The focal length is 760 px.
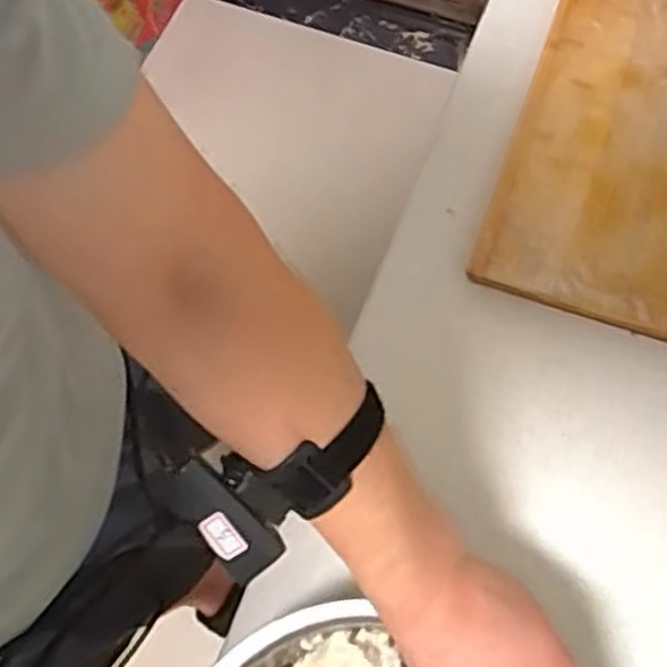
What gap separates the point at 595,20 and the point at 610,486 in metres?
0.399

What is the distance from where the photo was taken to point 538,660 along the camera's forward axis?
0.416m

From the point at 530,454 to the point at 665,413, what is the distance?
0.347 feet

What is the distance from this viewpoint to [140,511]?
0.573 m

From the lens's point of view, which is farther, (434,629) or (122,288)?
(434,629)

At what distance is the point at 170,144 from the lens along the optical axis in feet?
1.002

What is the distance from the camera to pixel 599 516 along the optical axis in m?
0.544

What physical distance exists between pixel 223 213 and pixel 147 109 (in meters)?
0.054

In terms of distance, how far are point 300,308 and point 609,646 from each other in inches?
13.60

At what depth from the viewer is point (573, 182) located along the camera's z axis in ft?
1.956

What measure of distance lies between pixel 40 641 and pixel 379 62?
4.139ft

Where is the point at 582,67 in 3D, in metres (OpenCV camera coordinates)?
(0.217, -0.231, 0.616)

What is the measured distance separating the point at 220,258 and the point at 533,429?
32.6 centimetres

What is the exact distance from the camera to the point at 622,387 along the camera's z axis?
567mm

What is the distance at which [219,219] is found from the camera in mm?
326

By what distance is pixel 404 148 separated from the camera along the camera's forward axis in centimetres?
129.8

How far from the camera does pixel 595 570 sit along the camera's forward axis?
0.534 m

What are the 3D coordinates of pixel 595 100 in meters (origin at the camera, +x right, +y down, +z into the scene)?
(0.224, -0.200, 0.609)

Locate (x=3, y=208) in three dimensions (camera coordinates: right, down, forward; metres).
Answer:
(-0.114, -0.046, 0.278)
